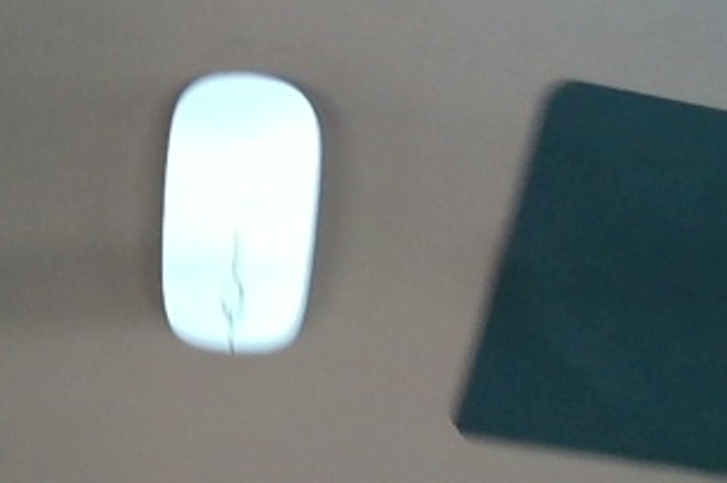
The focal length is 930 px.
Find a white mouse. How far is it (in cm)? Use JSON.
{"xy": [245, 139], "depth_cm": 36.0}
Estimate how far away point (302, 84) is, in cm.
36.3
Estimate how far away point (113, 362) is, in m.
0.403
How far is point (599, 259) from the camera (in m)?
0.389
